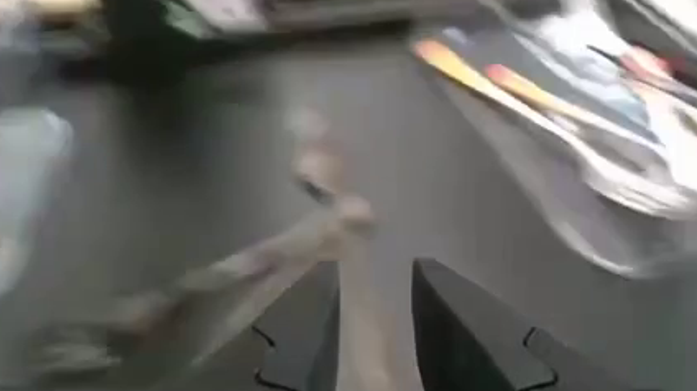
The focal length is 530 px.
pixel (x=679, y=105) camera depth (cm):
31.8
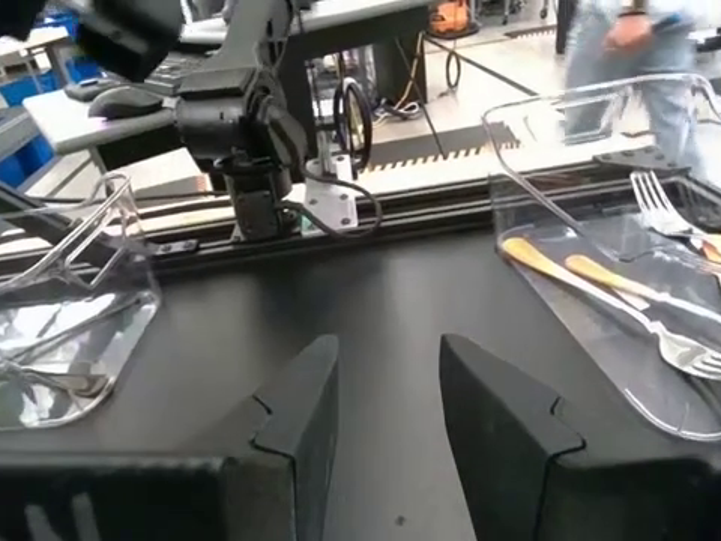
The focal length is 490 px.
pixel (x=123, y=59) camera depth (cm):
26.1
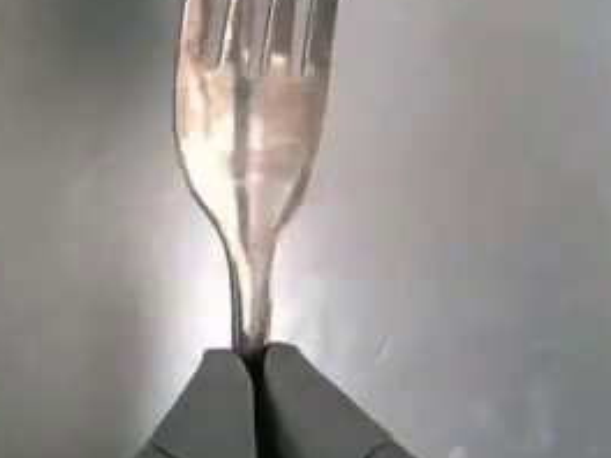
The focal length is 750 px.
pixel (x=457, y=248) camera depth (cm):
22.2
